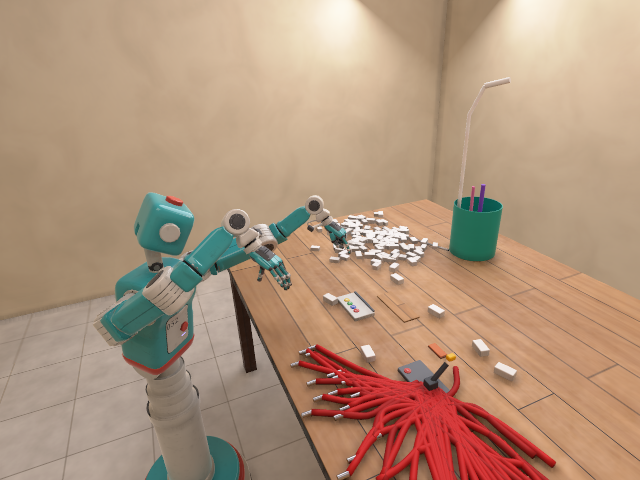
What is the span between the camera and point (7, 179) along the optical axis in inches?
94.99

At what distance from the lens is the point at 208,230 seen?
302.9cm

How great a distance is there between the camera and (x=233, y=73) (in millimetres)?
2688

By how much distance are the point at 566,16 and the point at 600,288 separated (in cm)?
172.9

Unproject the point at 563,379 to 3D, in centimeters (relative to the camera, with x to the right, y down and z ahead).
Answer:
(63.3, 36.3, 105.5)

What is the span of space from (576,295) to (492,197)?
181.6cm

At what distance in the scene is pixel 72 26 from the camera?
7.430 ft

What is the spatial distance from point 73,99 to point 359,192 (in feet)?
6.93

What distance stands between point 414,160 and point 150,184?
7.041ft

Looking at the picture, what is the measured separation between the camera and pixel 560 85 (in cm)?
241.3

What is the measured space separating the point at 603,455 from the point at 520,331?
1.366 ft

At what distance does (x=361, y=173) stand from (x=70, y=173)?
2083 millimetres

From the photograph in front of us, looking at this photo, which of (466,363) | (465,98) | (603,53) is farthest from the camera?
(465,98)

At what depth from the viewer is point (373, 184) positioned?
11.349 feet

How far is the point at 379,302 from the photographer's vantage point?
140.6 cm

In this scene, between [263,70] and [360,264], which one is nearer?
[360,264]

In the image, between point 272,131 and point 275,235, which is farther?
point 272,131

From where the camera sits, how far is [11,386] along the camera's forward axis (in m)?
2.14

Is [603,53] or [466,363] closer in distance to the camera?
[466,363]

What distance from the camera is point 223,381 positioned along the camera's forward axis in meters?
2.11

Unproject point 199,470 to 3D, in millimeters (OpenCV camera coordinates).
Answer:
(-411, 785, 1382)

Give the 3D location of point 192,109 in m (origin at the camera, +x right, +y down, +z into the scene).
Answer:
(-0.840, -0.859, 2.671)

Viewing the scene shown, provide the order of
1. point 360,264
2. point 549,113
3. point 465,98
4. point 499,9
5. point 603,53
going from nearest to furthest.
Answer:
point 360,264 → point 603,53 → point 549,113 → point 499,9 → point 465,98
